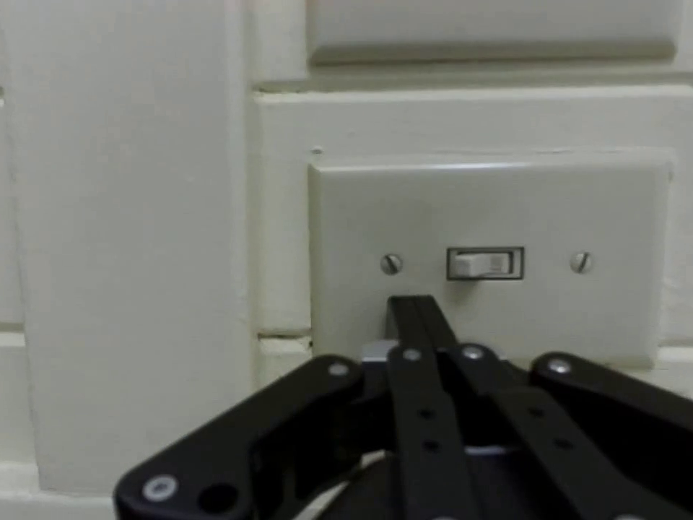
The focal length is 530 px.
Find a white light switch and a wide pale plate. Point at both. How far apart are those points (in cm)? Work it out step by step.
White light switch: at (480, 263), depth ~ 16.7 cm
Wide pale plate: at (548, 206), depth ~ 16.5 cm
Offset in the image plane ~ 2.7 cm
Depth offset = 16.7 - 16.5 = 0.2 cm
Total distance = sqrt(offset in the image plane**2 + depth offset**2) = sqrt(2.7**2 + 0.2**2) = 2.7 cm
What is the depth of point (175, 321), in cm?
16.9
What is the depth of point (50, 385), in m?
0.175
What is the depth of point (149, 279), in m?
0.167
